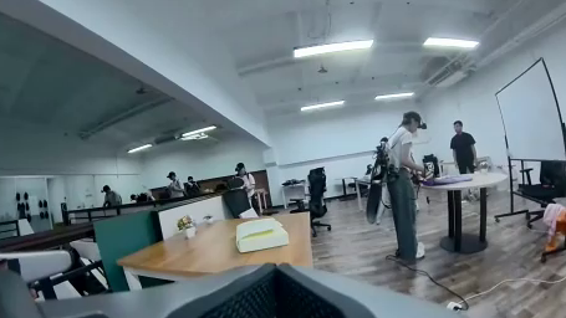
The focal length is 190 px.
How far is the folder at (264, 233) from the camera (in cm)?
92.3
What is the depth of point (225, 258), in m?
0.780
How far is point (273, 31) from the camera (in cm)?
277.3
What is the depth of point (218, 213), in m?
2.004
